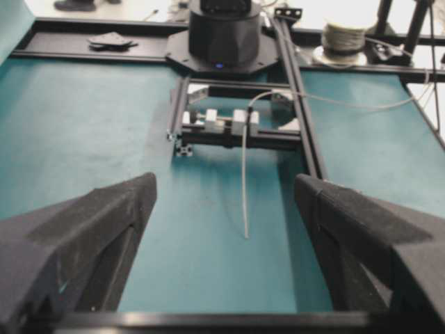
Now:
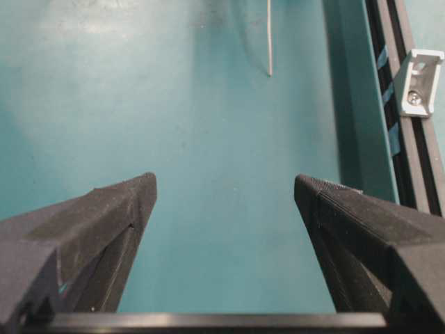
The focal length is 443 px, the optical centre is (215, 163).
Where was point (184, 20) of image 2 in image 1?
[187, 203]
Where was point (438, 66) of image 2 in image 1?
hidden
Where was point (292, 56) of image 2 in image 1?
[261, 226]
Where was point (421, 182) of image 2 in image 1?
hidden
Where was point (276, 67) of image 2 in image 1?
[250, 233]
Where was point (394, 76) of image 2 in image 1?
hidden
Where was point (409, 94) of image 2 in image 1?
hidden
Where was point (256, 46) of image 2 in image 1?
[236, 220]
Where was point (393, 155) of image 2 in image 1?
hidden
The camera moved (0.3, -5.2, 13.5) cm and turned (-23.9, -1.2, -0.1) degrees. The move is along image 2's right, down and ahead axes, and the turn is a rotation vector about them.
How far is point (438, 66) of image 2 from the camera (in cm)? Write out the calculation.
In image 1: hidden, so can't triangulate
Estimated depth: about 25.0 cm
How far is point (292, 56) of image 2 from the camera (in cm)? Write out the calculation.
In image 1: (261, 226)
Lens distortion: small
Corrected for the turn = (261, 226) rotated by (23.9, 1.2, 0.1) degrees = (272, 38)
Shift in x = 272 - 292 = -20 px
Pixels from centre = 272 - 215 = 57 px
Depth = (focal length * move right - pixels from centre * move ahead) / shift = (443 * 0.3 - 57 * 13.5) / (-20) = (132.9 - 769.5) / (-20) = -636.6 / (-20) = 31.8 cm
